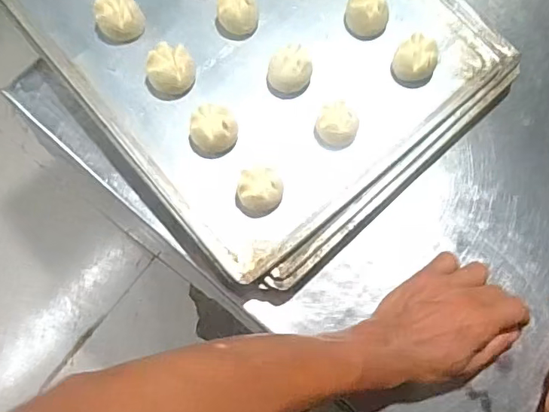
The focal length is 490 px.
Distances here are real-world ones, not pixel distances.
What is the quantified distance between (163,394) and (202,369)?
0.029 m

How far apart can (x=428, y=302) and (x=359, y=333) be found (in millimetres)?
67

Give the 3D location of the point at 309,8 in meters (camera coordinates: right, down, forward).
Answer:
(0.036, -0.196, 0.486)

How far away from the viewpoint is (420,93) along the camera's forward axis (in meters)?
0.464

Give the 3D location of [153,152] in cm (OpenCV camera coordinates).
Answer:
(-10.8, -4.8, 45.2)

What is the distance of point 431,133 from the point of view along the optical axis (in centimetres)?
45.7

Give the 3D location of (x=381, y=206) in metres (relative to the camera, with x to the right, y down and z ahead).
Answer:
(0.102, 0.000, 0.463)

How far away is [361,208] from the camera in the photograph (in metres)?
0.450

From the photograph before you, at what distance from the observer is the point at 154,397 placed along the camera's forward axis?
0.278 m

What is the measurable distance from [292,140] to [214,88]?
3.55 inches

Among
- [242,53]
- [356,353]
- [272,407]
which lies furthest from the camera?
[242,53]

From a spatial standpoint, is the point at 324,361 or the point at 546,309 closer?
the point at 324,361

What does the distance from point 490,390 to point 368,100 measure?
11.49 inches

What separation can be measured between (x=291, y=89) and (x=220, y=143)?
0.084 meters

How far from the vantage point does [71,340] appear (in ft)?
3.961

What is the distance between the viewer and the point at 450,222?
0.482 meters

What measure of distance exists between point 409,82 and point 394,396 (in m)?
0.291

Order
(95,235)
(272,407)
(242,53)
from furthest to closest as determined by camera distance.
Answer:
(95,235) → (242,53) → (272,407)

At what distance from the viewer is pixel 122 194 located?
49.2 centimetres

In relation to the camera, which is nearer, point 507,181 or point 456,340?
point 456,340

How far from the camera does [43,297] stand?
130.8cm

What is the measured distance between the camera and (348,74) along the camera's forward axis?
0.475 m

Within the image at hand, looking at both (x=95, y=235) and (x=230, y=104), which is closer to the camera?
(x=230, y=104)
